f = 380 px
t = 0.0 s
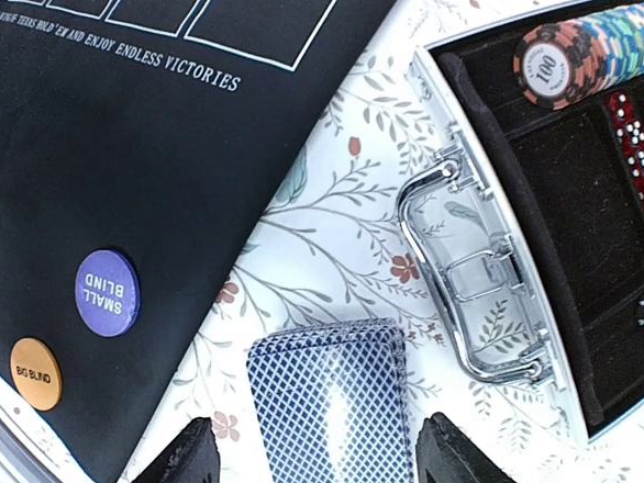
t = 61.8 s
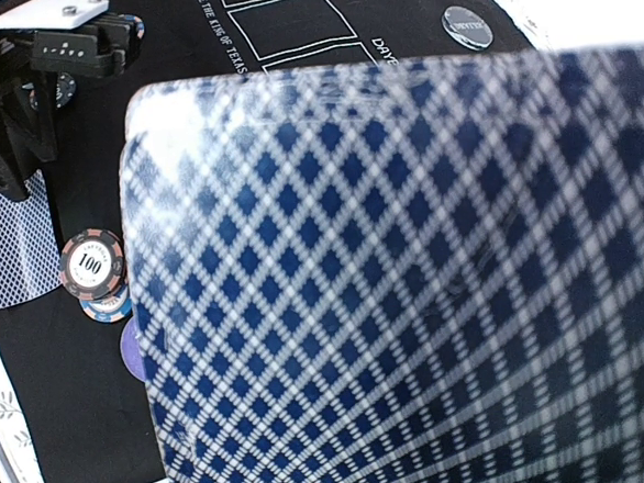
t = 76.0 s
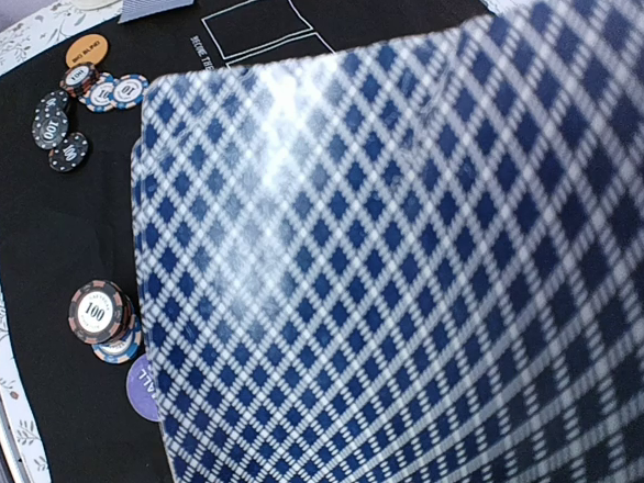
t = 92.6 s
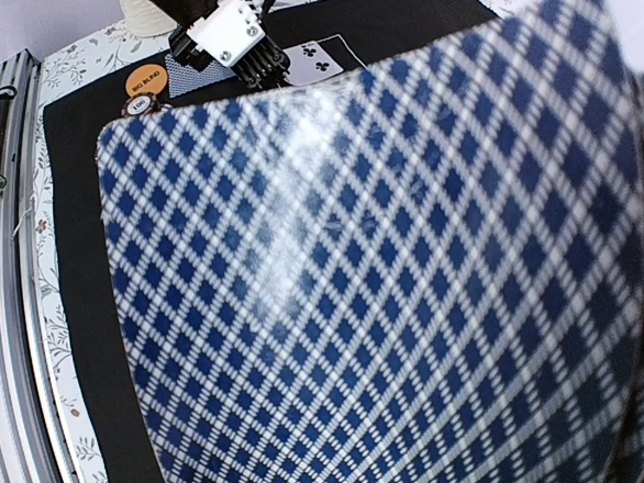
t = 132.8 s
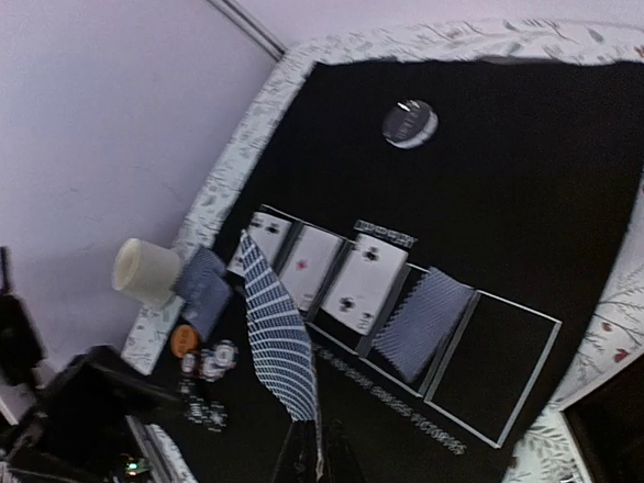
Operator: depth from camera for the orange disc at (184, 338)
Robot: 49.0 centimeters
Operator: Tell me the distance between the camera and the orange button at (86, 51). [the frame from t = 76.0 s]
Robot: 30.5 centimeters
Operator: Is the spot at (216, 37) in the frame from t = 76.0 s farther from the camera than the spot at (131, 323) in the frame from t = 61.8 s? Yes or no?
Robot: yes
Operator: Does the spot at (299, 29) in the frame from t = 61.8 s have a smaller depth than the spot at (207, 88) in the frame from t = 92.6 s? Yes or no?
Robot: yes
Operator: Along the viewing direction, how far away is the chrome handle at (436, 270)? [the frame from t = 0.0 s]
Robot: 16.3 centimeters
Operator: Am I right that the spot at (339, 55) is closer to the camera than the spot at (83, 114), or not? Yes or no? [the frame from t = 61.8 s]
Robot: no
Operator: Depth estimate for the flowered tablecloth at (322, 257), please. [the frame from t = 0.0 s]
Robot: 17.4 centimeters
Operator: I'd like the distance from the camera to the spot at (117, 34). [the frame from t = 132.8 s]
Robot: 51.0 centimeters
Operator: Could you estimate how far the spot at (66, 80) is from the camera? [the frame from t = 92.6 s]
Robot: 37.7 centimeters
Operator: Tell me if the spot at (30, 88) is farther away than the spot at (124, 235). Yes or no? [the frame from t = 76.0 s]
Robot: yes
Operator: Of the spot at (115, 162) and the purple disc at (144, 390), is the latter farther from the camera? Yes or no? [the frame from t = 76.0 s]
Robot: no
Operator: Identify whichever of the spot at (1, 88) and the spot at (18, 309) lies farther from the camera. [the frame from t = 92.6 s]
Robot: the spot at (1, 88)
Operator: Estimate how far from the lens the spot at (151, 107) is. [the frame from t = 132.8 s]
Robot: 59.8 centimeters
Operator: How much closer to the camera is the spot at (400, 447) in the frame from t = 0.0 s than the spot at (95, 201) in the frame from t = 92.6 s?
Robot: 16.0 centimeters
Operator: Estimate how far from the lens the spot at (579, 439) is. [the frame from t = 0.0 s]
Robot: 13.3 centimeters
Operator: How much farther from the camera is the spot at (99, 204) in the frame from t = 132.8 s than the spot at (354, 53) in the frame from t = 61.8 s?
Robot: 29.4 centimeters
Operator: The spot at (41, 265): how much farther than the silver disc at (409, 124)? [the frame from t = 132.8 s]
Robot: 15.1 centimeters
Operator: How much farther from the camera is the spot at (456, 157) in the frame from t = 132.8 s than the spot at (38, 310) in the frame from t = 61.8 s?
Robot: 14.9 centimeters
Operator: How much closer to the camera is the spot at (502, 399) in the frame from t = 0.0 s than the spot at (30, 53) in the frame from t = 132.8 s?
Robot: 25.7 centimeters
